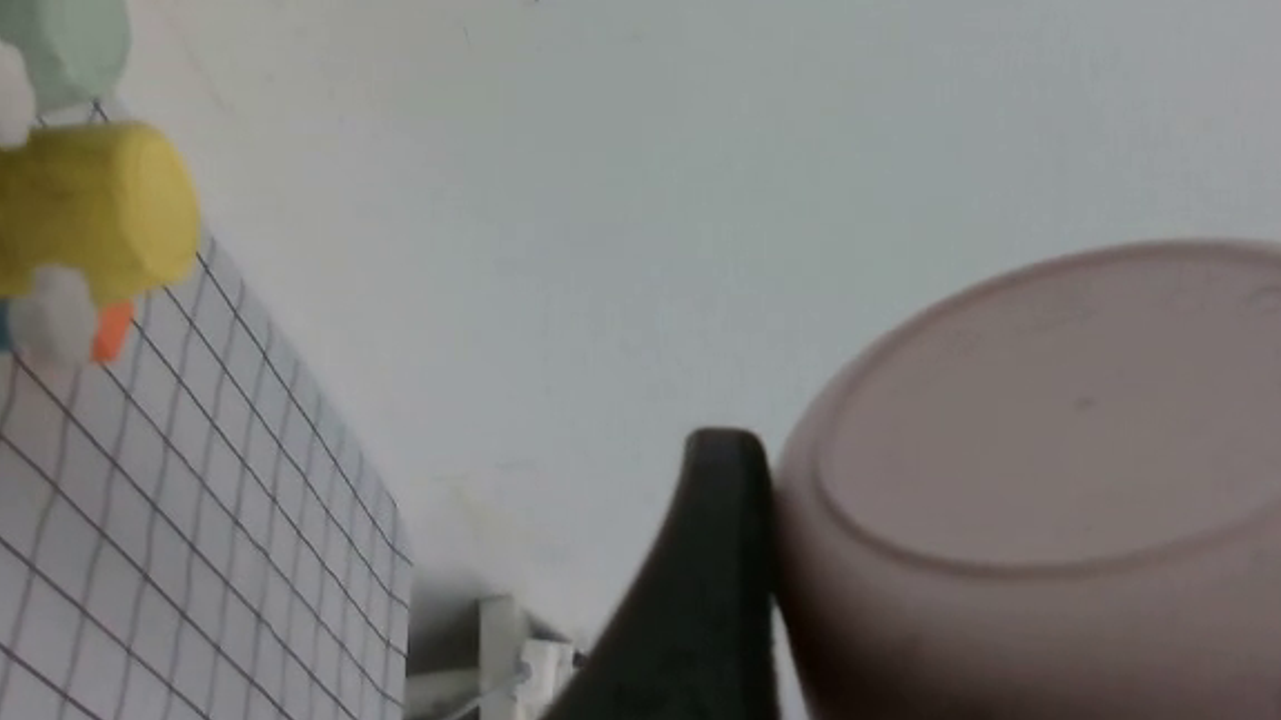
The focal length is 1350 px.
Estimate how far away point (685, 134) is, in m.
0.67
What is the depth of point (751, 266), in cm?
72.1
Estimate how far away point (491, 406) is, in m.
0.79
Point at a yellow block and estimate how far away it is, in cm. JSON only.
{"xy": [94, 199], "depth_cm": 34.1}
